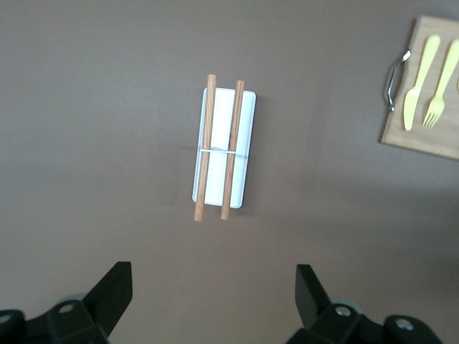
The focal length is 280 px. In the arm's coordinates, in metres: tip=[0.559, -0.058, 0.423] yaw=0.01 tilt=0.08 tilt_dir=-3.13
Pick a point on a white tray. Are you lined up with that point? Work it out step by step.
White tray: pixel (224, 94)
Where the gripper would land: (243, 187)
Offset right in the picture ~ -0.032 m
Offset up in the picture ~ 0.184 m
Picture right, in the arm's axes = (cos(yaw), sin(yaw)) = (cos(0.01), sin(0.01)) = (1.000, 0.010)
Picture up, in the arm's axes = (-sin(yaw), cos(yaw)) = (-0.010, 1.000)
Move = offset right * picture right + offset up * picture up = -0.032 * (1.000, 0.010) + 0.184 * (-0.010, 1.000) = (-0.034, 0.184) m
Target = tip + move = (0.559, -0.058) + (-0.034, 0.184) = (0.525, 0.126) m
Distance to move = sqrt((-0.034)**2 + 0.184**2) = 0.187 m
Lined up (within 0.02 m)? 0.187 >= 0.02, so no
